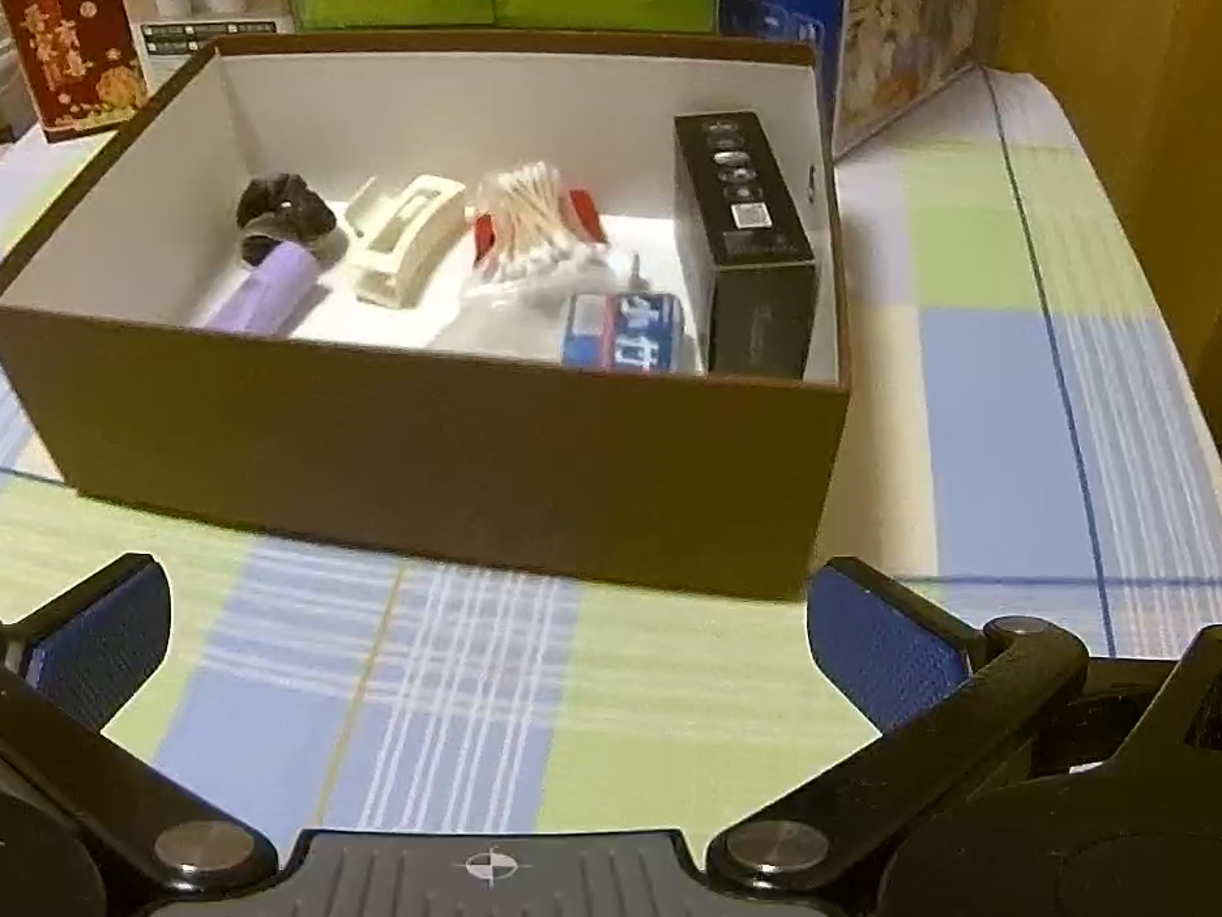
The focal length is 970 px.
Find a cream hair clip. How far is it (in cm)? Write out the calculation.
Position in the image: (402, 238)
Endpoints: (353, 241), (451, 241)
Apparent span = 451 − 353 = 98 px
True span ≈ 5.5 cm
Distance = focal length × true span / apparent span = 970 × 5.5 / 98 = 54.4 cm
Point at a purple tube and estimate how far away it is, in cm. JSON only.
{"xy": [265, 293], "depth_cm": 48.4}
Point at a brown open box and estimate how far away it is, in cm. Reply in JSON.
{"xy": [415, 460], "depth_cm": 34.1}
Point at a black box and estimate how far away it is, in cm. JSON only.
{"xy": [748, 244], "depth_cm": 38.8}
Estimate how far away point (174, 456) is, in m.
0.38
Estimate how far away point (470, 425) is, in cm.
32.1
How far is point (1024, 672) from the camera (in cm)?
7.5
